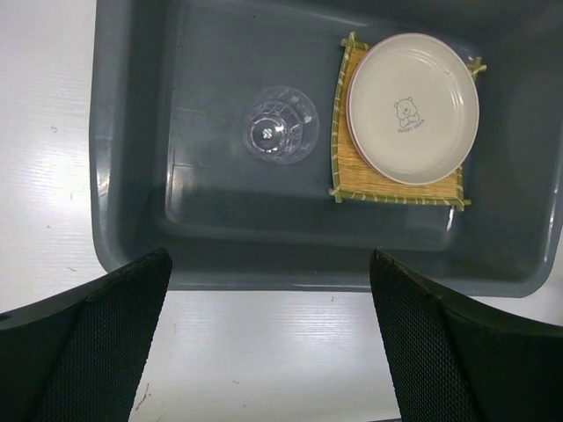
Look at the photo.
- Which object, the cream-white plate @ 413,105 or the plastic bin @ 132,177, has more distance to the camera?
- The cream-white plate lies farther out.
- Which object, pixel 80,180 or pixel 462,47, has more distance to the camera?
- Pixel 462,47 lies farther out.
- what is distance of pixel 311,98 to the camera
Answer in meters. Round it.
- The camera is 0.46 metres from pixel 311,98.
- At what distance from the camera does pixel 296,86 appear (meters)? Round it.
- 0.46 metres or so.
- Quick one: depth of pixel 347,227 (meters)? Round it.
- About 0.49 metres from the camera.
